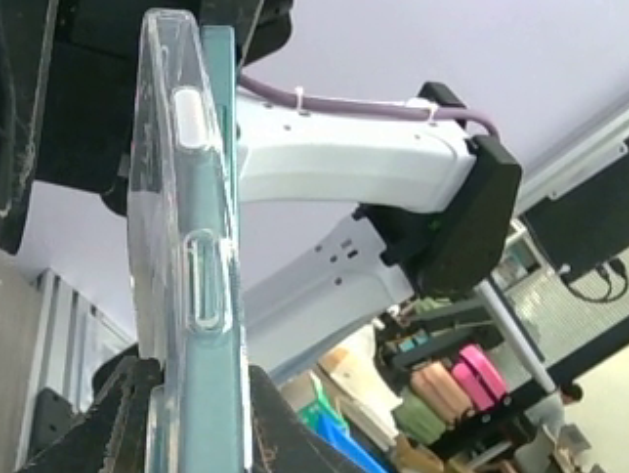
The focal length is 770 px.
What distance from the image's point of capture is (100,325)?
884mm

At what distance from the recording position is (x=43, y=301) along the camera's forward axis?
80.9 cm

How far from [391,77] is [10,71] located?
66.0cm

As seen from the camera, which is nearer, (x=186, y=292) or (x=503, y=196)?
(x=186, y=292)

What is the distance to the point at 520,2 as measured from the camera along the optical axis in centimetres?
83.7

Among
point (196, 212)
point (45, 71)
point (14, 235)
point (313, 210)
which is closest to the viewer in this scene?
point (196, 212)

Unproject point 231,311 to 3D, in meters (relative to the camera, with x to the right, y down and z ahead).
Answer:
(-0.012, 0.011, 0.107)

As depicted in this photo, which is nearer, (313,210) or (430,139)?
(430,139)

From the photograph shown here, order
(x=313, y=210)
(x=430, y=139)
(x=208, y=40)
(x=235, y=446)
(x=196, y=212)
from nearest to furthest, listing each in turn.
1. (x=235, y=446)
2. (x=196, y=212)
3. (x=208, y=40)
4. (x=430, y=139)
5. (x=313, y=210)

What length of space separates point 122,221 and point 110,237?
25 millimetres

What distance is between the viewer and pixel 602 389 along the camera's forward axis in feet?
16.895

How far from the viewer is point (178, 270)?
11.3cm

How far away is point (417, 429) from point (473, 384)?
17.36 inches

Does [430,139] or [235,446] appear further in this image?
[430,139]

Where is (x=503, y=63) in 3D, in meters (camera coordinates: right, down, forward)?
(0.198, -0.184, 0.865)

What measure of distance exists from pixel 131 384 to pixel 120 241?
77.6 centimetres

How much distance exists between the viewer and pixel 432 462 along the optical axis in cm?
408.0

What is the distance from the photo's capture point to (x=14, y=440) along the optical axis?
60.8cm

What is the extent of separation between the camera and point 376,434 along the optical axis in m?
1.582

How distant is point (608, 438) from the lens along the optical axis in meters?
4.904

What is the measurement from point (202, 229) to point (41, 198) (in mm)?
762

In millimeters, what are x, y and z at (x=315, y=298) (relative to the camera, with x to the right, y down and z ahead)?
(0, 45, 558)

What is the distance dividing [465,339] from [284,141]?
1.260 m
